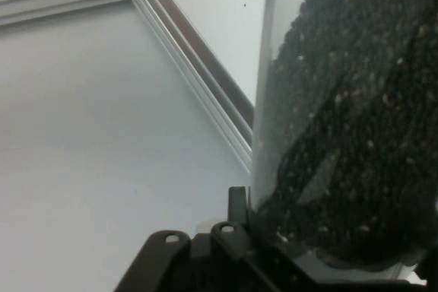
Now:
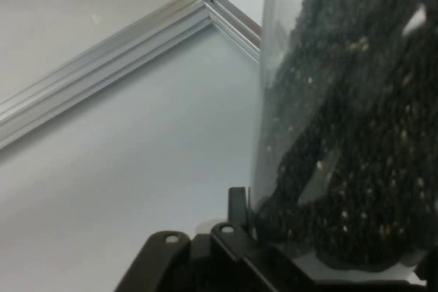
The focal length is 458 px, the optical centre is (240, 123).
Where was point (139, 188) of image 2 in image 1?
[2, 145]
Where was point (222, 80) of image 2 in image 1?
[126, 58]
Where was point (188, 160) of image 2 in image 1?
[68, 130]
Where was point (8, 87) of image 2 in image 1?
out of view
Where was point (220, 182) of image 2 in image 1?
[97, 159]
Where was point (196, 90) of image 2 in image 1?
[95, 61]
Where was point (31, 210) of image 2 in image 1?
out of view
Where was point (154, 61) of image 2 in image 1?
[56, 18]
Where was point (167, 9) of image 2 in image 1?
out of view
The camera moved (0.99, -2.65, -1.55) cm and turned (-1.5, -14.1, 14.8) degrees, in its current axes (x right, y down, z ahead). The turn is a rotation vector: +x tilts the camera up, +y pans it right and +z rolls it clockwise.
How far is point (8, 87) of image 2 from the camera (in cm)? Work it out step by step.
In image 1: out of view, so can't triangulate
Estimated depth ≈ 88.2 cm
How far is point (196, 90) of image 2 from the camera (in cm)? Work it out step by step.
In image 1: (95, 61)
Lens distortion: small
Corrected for the turn = (95, 61) rotated by (1.5, 14.1, -14.8) degrees = (199, 75)
Shift in y = 75 - 90 = -15 px
Pixels from centre = 75 - 123 = -48 px
Depth = (focal length × move down - pixels from centre × move ahead) / shift = (458 × (-2.65) - (-48) × (-1.55)) / (-15) = (-1213.7 - 74.4) / (-15) = -1288.1 / (-15) = 85.9 cm
